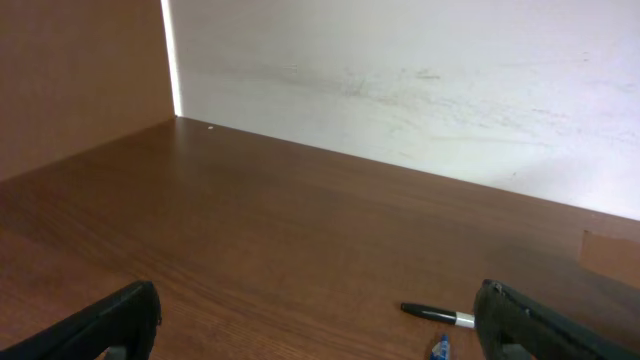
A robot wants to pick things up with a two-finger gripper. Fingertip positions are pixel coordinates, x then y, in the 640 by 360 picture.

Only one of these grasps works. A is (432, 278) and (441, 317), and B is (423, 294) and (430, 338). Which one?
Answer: B

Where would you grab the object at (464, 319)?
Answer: [[433, 304], [434, 330]]

